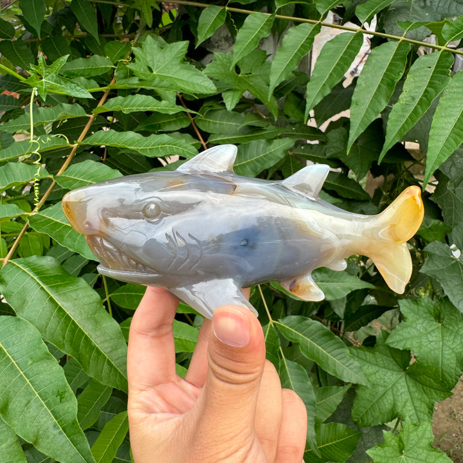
Query: What is the distance between the camera and the shark sculpture in centimeters?
Result: 29.4
Query: Guess the length of the shark sculpture. Answer in centimeters.
Result: 14.5
